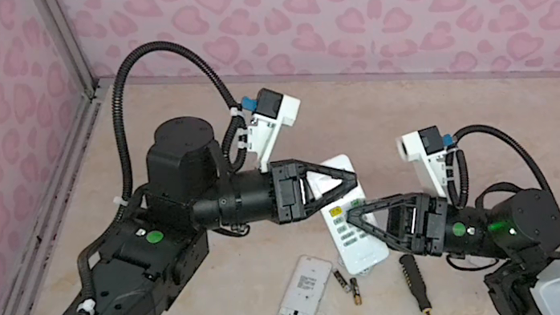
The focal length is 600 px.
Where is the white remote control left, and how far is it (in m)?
(307, 284), 0.923 m
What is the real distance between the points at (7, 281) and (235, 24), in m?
0.596
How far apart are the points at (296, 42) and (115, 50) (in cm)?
36.5
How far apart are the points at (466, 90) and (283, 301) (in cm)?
56.6
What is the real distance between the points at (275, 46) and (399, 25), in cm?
25.0
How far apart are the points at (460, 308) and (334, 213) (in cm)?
35.9
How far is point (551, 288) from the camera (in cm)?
63.1
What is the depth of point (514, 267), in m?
0.662
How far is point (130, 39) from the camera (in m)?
1.182
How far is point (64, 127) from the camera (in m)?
1.188
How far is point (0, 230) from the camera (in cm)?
97.8
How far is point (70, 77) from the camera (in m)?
1.206
